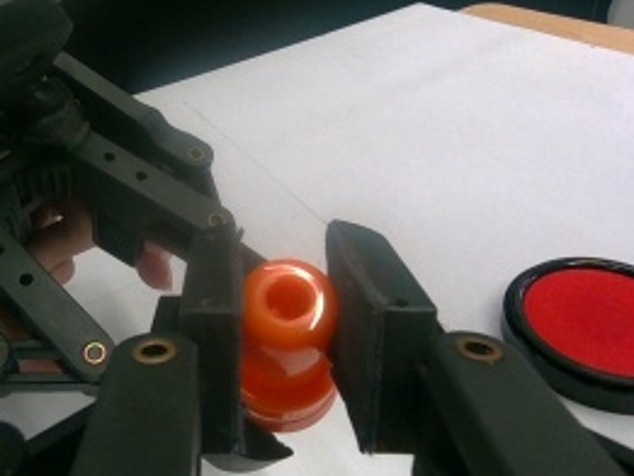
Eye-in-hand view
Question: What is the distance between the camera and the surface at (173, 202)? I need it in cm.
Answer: Roughly 13.3 centimetres from the viewpoint.

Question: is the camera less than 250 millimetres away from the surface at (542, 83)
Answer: no

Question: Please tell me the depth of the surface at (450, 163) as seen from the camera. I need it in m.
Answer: Estimated at 0.332 metres.

